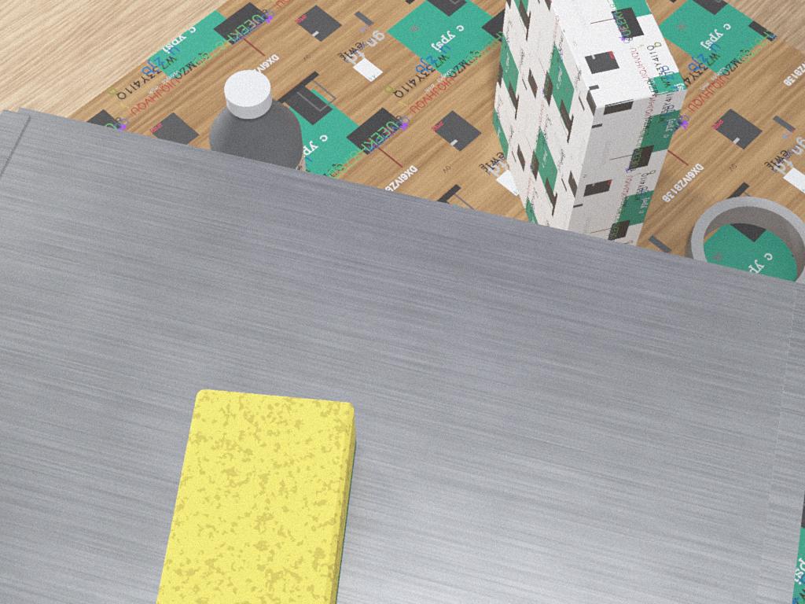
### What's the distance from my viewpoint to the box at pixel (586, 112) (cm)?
75 cm

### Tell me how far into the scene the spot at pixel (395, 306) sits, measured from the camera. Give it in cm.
54 cm

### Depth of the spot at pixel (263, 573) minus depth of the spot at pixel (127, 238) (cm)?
-11 cm

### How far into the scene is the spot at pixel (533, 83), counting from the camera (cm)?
85 cm

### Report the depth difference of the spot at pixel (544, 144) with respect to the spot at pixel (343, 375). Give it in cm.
34 cm

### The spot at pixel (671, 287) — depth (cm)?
54 cm

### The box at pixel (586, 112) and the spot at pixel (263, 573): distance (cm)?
41 cm

